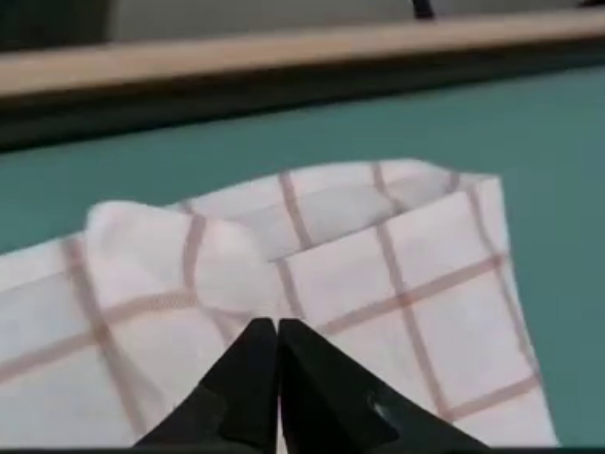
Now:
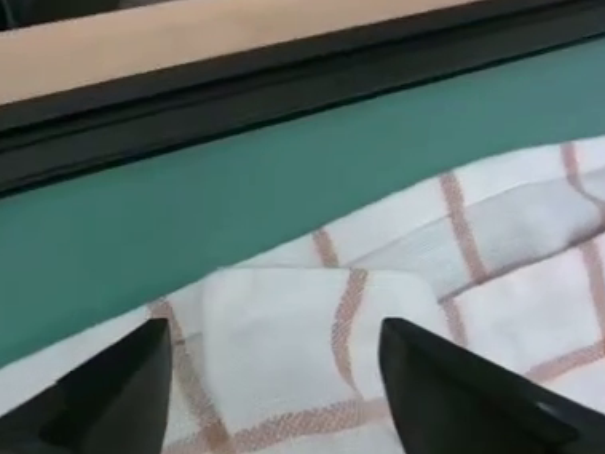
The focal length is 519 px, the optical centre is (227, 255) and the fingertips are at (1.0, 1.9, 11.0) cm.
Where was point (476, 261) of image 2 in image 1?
[303, 234]
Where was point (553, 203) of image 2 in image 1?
[360, 199]
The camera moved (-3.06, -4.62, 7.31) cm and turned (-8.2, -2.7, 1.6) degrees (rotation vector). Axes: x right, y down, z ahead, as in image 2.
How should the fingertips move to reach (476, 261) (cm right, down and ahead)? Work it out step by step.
Same point in image 1: (303, 234)
Lens distortion: small
Corrected for the turn = (303, 234) rotated by (8.2, 2.7, -1.6) degrees = (328, 156)
Shift in x = 328 - 476 = -148 px
Pixels from centre = 328 - 227 = 101 px
Depth = (focal length * move right - pixels from centre * move ahead) / shift = (519 * (-3.06) - 101 * 7.31) / (-148) = (-1588.14 - 738.31) / (-148) = -2326.45 / (-148) = 15.7 cm
Right of the camera = (x - centre x) * depth / focal length = (476 - 227) * 15.7 / 519 = 7.5 cm
Down from the camera = (y - centre y) * depth / focal length = (261 - 255) * 15.7 / 519 = 0.2 cm
From the fingertips = (right, down, depth) - fingertips = (7.5, 0.2, 15.7) - (1.0, 1.9, 11.0) = (6.5, -1.7, 4.7) cm
Between the fingers? no
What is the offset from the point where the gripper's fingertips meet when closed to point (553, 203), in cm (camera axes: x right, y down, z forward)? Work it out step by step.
Same point in image 1: (360, 199)
Lens distortion: small
Corrected for the turn = (360, 199) rotated by (8.2, 2.7, -1.6) degrees = (388, 117)
Shift in x = 388 - 553 = -165 px
Pixels from centre = 388 - 227 = 161 px
Depth = (focal length * move right - pixels from centre * move ahead) / shift = (519 * (-3.06) - 161 * 7.31) / (-165) = (-1588.14 - 1176.91) / (-165) = -2765.05 / (-165) = 16.8 cm
Right of the camera = (x - centre x) * depth / focal length = (553 - 227) * 16.8 / 519 = 10.6 cm
Down from the camera = (y - centre y) * depth / focal length = (203 - 255) * 16.8 / 519 = -1.7 cm
From the fingertips = (right, down, depth) - fingertips = (10.6, -1.7, 16.8) - (1.0, 1.9, 11.0) = (9.6, -3.6, 5.8) cm
Between the fingers? no
